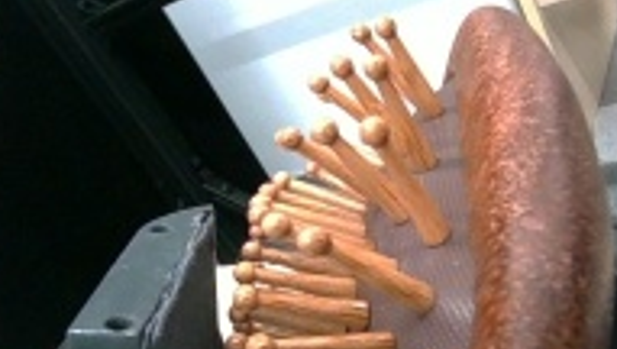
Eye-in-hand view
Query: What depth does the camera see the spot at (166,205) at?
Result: Maybe 63.6 inches.
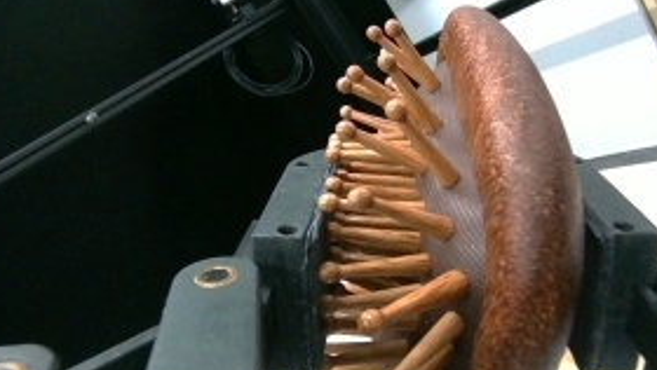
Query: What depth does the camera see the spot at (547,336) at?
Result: Maybe 2.6 inches.
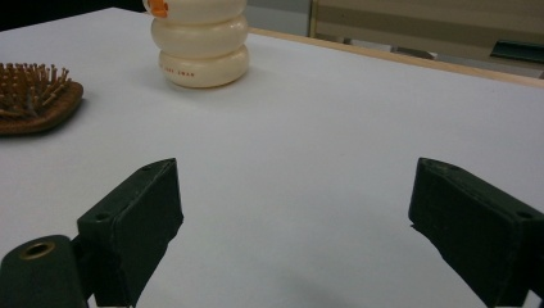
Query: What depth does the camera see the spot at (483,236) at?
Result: Maybe 2.8 inches.
